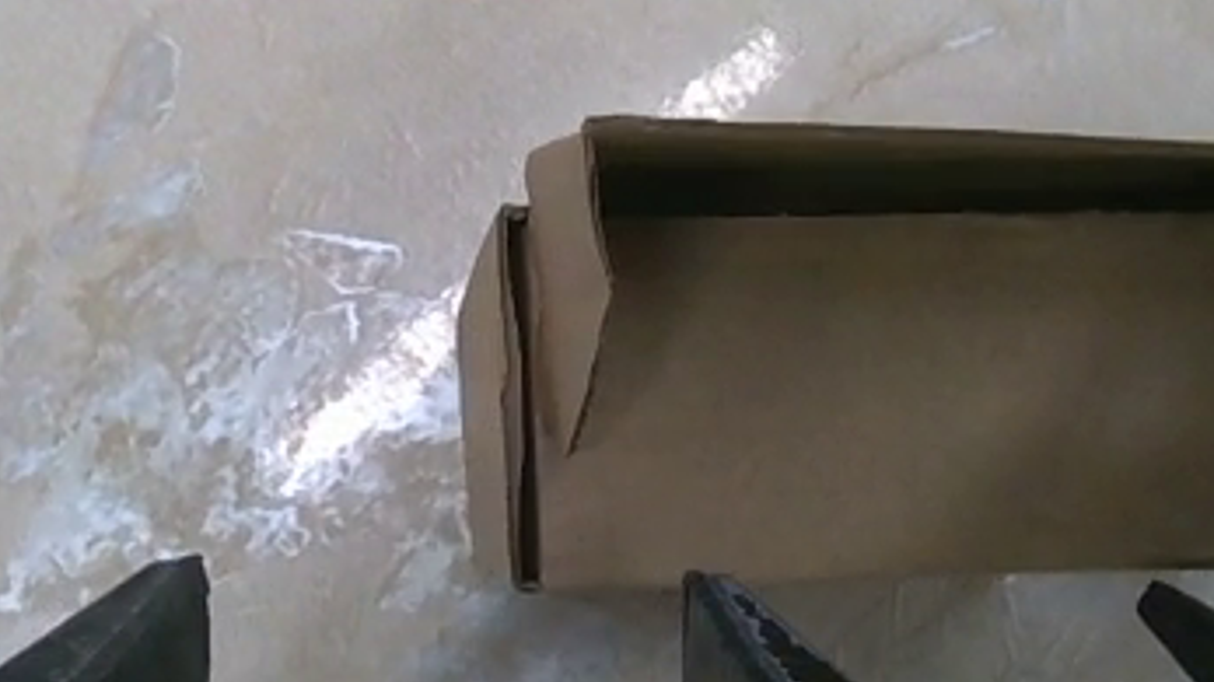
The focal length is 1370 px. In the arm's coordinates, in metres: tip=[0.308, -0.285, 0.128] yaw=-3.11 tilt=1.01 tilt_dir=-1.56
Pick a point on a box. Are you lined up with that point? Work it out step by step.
Box: pixel (767, 351)
Going straight down, the gripper lands at: (441, 601)
Offset right in the image ≈ 0.043 m
Offset up in the image ≈ 0.032 m
Image right, in the arm's axes = (cos(yaw), sin(yaw)) = (cos(-3.11), sin(-3.11)) = (-1.000, -0.032)
Image up, in the arm's axes = (-sin(yaw), cos(yaw)) = (0.032, -1.000)
Move = offset right × image right + offset up × image up = 0.043 × (-1.000, -0.032) + 0.032 × (0.032, -1.000) = (-0.042, -0.033) m
New position = tip + move = (0.308, -0.285) + (-0.042, -0.033) = (0.266, -0.318) m
Distance to move = √((-0.042)² + (-0.033)²) = 0.053 m
Lined up (within 0.02 m)? 0.053 ≥ 0.02, so no
